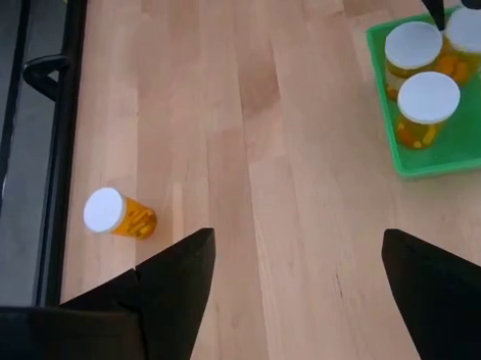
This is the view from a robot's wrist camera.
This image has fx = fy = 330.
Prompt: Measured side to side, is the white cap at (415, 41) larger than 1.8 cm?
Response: yes

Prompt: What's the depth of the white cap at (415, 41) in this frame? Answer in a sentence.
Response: From the lens, the white cap at (415, 41) is about 28 cm away.

